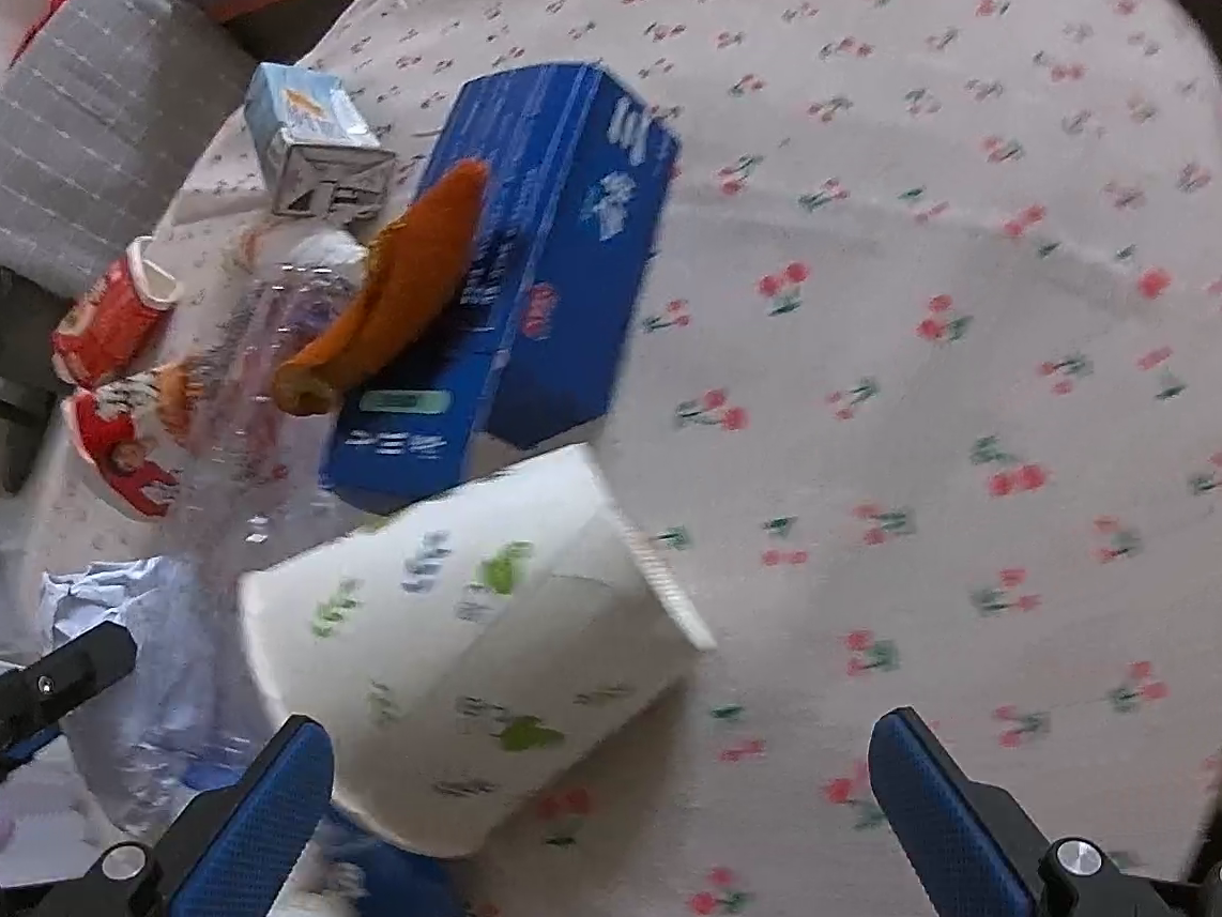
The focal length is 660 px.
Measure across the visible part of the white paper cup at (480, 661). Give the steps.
Real size ~ 6.3 cm
Edges: (385, 522), (558, 776)
Size in the image = sqrt((558 - 385)**2 + (776 - 522)**2) = 307 px
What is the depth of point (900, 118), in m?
0.16
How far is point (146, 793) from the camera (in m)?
0.17
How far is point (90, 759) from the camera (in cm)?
17.2
